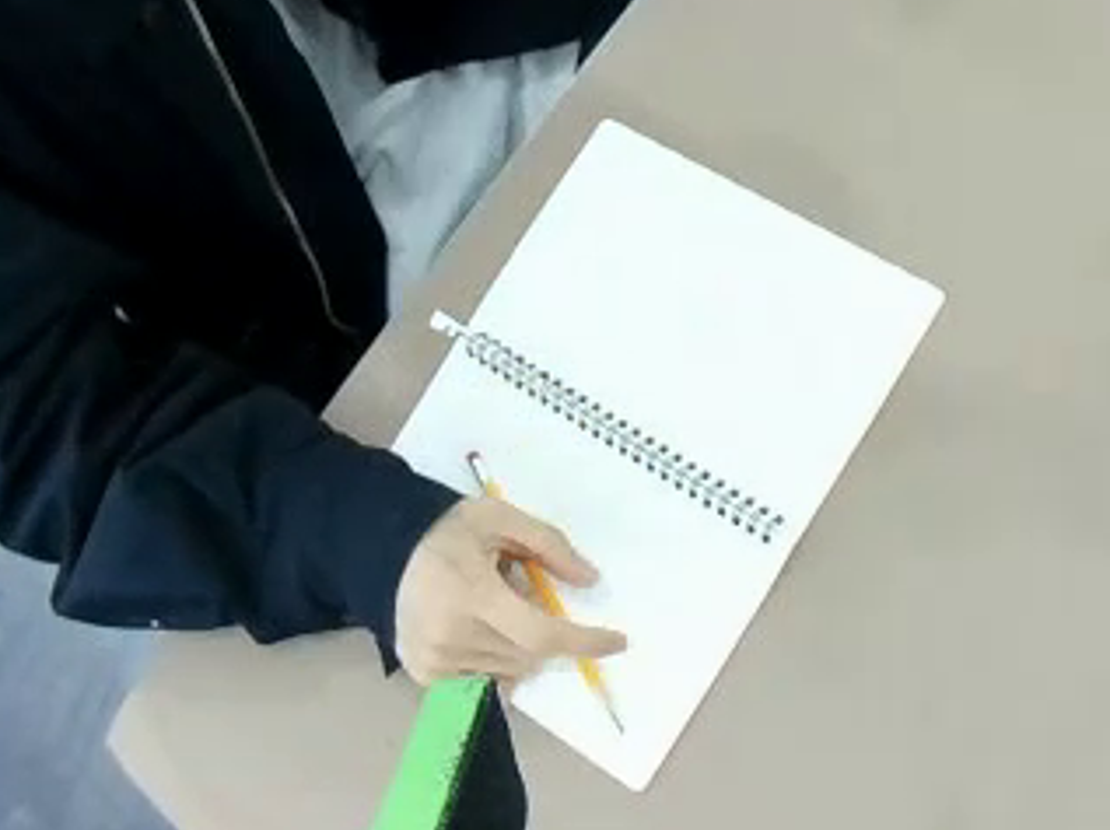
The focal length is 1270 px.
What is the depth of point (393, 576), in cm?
52.3
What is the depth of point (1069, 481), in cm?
58.6
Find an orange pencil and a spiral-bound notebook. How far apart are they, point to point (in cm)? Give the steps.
Orange pencil: at (547, 597), depth ≈ 56.9 cm
Spiral-bound notebook: at (681, 358), depth ≈ 62.2 cm
Difference in the image plane ≈ 12.3 cm
Depth difference = 62.2 - 56.9 = 5.3 cm
Distance = √(difference in the image plane² + depth difference²) = √(12.3² + 5.3²) = 13.4 cm
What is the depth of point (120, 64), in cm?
56.8
